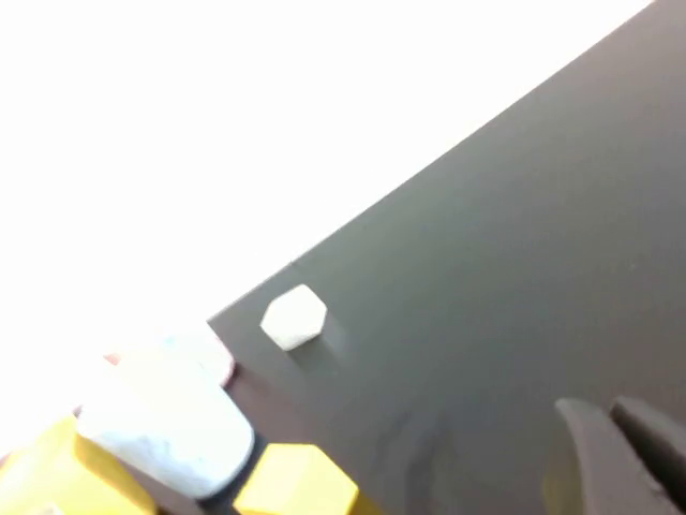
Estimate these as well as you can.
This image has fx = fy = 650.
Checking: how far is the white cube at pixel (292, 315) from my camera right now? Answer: 43.0 centimeters
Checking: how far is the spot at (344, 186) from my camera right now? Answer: 57.2 centimeters
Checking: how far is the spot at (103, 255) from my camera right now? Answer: 59.9 centimeters
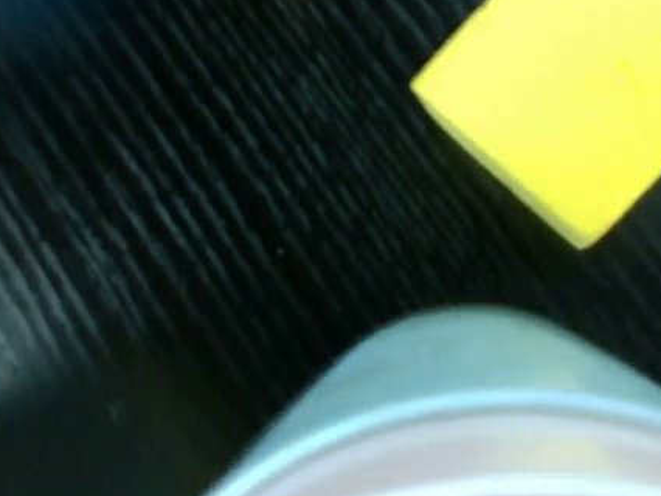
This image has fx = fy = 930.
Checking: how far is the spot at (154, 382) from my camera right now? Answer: 19.0 centimeters
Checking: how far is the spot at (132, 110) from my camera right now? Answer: 19.0 centimeters
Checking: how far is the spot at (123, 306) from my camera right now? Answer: 19.1 centimeters
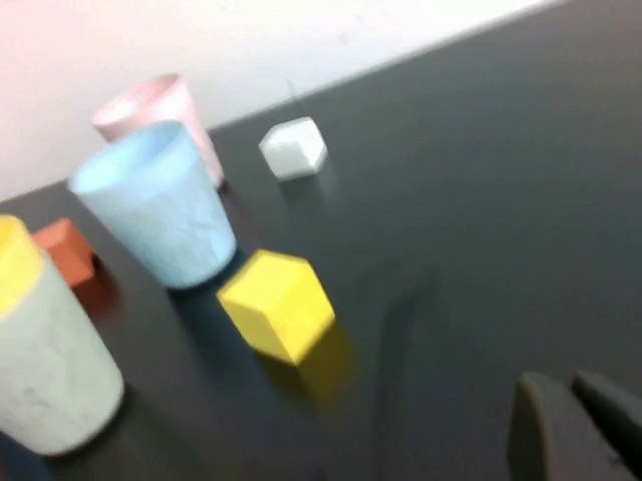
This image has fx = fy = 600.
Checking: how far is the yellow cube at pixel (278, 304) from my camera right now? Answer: 25.7 centimeters
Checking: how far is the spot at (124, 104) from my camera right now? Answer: 49.3 centimeters
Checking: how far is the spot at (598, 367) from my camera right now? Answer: 21.4 centimeters
